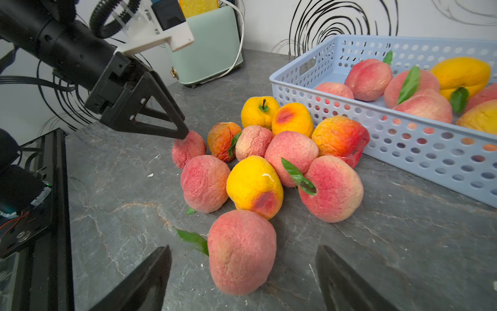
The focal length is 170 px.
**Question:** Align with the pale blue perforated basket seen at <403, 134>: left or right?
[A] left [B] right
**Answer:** [B] right

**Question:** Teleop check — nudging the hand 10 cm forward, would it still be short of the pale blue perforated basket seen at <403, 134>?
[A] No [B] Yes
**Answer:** [B] Yes

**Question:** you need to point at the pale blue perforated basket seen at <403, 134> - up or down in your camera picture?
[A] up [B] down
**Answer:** [A] up

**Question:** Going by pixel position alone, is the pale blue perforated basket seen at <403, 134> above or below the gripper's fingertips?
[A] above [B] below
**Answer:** [A] above

